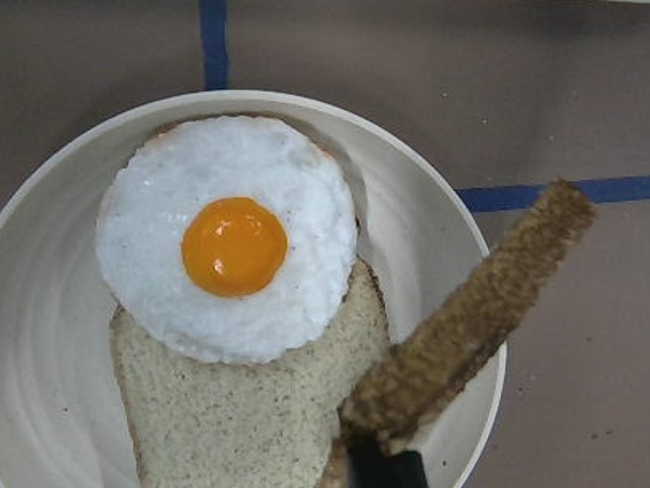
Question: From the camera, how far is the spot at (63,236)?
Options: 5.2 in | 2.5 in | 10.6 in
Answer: 10.6 in

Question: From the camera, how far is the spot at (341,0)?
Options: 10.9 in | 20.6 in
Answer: 10.9 in

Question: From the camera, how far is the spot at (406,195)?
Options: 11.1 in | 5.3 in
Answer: 11.1 in

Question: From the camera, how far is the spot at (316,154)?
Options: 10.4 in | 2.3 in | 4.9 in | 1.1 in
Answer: 10.4 in

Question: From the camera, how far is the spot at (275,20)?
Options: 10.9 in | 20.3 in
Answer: 10.9 in

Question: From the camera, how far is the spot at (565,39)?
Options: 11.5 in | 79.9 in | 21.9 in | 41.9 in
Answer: 11.5 in

